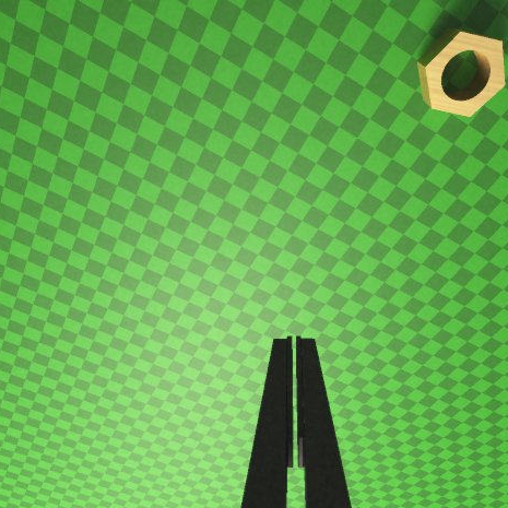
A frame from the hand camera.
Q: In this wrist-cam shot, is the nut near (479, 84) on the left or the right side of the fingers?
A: right
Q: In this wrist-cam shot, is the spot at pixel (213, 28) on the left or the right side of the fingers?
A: left
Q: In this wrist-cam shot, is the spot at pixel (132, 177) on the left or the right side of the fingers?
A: left
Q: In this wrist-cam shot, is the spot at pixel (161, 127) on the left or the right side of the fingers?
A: left
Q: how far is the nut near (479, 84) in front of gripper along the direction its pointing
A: approx. 11.2 cm
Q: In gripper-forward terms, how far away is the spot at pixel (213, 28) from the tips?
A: approx. 12.4 cm
